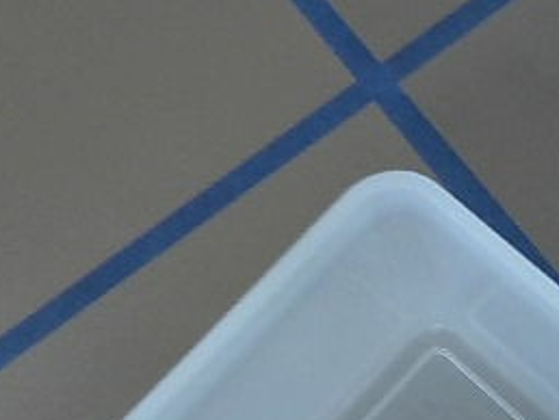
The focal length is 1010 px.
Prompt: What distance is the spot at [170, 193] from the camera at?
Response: ~34.0 centimeters

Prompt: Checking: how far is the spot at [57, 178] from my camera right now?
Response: ~35.1 centimeters

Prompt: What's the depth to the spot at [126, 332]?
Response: ~32.7 centimeters

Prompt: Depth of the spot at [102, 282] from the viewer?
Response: ~33.4 centimeters

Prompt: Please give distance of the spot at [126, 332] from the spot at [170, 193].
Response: ~4.8 centimeters

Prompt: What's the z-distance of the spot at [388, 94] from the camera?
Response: ~33.4 centimeters

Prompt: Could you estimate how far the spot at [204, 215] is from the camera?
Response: ~33.4 centimeters

